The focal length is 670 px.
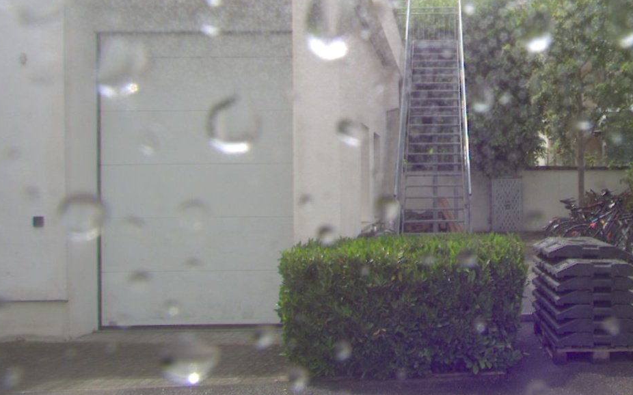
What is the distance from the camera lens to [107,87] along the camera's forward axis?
858 cm

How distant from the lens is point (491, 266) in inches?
207

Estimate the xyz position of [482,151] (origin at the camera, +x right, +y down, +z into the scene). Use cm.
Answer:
(446, -118, 1764)

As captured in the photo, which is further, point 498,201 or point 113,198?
point 498,201

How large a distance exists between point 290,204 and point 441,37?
11.7 meters

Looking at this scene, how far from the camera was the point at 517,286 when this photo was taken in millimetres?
5370

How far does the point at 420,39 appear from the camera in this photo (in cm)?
1850

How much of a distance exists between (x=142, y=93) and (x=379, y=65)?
4.33 m

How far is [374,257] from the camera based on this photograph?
17.4 feet

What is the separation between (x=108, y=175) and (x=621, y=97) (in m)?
9.37

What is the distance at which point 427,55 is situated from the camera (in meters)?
16.1

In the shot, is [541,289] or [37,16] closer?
[541,289]

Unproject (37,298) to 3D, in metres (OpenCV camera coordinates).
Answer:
(-2.90, 1.03, 7.99)

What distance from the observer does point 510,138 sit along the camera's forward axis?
1725 cm

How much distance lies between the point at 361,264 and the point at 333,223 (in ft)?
6.94

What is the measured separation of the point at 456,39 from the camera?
16.1 meters

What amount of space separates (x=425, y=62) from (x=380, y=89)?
3.32 m

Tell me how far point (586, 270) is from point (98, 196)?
18.9ft

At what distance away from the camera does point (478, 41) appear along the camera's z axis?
1785cm

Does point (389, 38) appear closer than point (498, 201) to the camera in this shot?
Yes

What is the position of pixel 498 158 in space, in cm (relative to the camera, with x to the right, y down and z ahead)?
(487, -100, 1748)

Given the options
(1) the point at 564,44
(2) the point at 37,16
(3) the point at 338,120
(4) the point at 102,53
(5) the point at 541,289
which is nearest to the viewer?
(5) the point at 541,289

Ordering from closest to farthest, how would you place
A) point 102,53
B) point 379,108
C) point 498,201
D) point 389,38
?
point 102,53 < point 389,38 < point 379,108 < point 498,201
